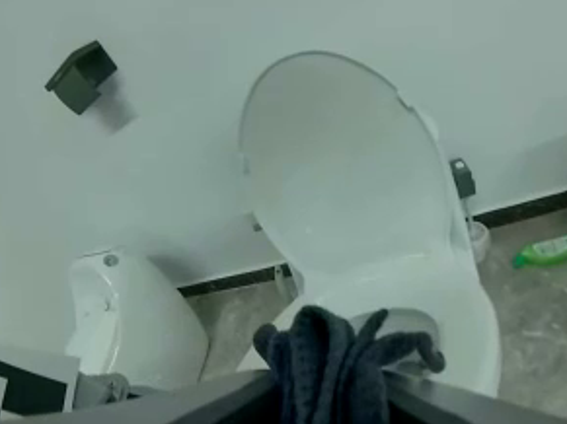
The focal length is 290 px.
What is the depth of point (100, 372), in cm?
73.6
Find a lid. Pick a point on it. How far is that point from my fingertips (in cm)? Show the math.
Where the fingertips would meet: pixel (300, 367), depth ~ 10.7 cm
Lid: pixel (345, 176), depth ~ 49.5 cm
Ahead = object depth - fingertip depth = 49.5 - 10.7 = 38.8 cm
Right of the fingertips ~ 5.3 cm
Down from the fingertips ~ -14.4 cm
Total distance = sqrt(ahead**2 + right**2 + down**2) = sqrt(38.8**2 + 5.3**2 + (-14.4)**2) = 41.7 cm
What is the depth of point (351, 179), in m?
0.498
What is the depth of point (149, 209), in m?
1.053
